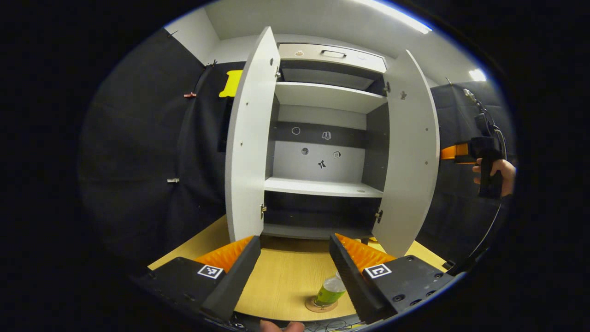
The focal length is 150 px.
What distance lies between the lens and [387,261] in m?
0.07

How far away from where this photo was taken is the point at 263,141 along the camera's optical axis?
45.4 centimetres

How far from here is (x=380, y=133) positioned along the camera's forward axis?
1.906 feet

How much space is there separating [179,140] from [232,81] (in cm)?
63.2

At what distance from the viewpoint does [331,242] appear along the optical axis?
12.9 cm

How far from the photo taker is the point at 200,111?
2.730ft

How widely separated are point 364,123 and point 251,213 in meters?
0.77

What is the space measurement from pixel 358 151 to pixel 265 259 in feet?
2.49

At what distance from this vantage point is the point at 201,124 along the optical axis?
0.85 metres

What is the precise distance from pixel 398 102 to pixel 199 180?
4.008 feet

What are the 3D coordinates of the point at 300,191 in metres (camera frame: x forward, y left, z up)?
(0.506, -0.020, -0.092)

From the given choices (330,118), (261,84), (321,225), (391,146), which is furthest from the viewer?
(330,118)

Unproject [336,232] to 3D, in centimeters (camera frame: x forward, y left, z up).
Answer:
(54.3, -17.3, -30.1)

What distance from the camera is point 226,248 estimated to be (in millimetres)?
103

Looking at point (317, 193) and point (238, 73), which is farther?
point (238, 73)

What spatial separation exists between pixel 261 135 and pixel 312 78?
535mm

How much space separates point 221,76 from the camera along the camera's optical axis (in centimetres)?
85.1

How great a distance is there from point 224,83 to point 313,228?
4.063ft

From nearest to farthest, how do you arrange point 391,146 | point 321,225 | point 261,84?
point 261,84, point 391,146, point 321,225

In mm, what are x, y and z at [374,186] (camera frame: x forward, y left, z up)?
(596, -365, -91)

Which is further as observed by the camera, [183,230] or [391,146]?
[183,230]

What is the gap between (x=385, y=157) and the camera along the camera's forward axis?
1.731 ft

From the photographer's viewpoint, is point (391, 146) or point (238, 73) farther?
point (238, 73)
